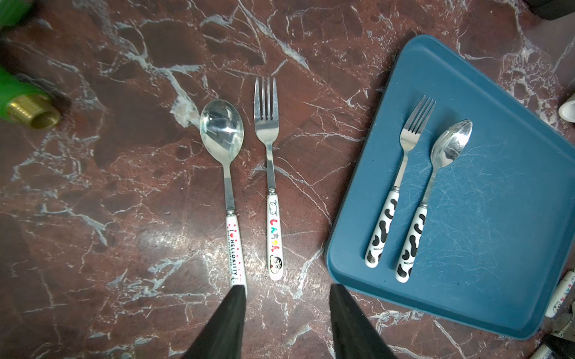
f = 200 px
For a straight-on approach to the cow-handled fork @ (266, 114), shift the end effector 0.8 inches left and 2.1 inches up.
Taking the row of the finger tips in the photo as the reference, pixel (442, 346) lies below it.
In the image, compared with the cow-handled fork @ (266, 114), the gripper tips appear lower.
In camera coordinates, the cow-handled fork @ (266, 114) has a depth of 7.6 inches.
